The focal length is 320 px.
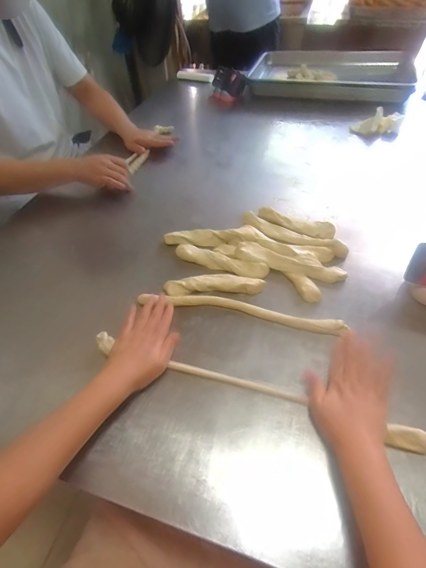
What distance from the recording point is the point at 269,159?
0.923 m

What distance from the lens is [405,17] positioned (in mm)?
1345

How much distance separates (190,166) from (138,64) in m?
0.963

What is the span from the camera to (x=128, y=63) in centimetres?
148.6

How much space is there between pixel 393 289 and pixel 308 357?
0.221 m

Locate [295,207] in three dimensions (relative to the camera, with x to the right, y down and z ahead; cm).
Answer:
(20.1, -18.5, 77.4)

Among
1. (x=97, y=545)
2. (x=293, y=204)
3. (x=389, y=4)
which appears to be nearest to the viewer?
(x=97, y=545)

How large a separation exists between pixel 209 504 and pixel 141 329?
265mm

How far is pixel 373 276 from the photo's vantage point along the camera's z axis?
0.606 metres

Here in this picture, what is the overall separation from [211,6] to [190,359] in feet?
5.958

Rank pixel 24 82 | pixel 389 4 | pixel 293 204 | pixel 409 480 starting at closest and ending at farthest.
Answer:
pixel 409 480 → pixel 293 204 → pixel 24 82 → pixel 389 4

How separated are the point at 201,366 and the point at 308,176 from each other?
61.0 cm

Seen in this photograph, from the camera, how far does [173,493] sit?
40.7 cm

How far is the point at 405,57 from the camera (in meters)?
1.307

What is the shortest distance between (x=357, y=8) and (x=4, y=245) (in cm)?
168.2

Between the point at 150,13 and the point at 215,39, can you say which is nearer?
the point at 150,13

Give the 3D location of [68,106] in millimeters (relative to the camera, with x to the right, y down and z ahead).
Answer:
(-600, -741, 1327)

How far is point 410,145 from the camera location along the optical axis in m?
0.977

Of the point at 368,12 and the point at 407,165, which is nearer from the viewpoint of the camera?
the point at 407,165

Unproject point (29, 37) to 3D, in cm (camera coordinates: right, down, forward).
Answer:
(-50.0, -67.0, 86.7)

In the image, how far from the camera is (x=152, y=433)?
17.80 inches

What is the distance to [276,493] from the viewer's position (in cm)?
40.3

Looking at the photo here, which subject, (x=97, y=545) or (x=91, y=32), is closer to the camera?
(x=97, y=545)
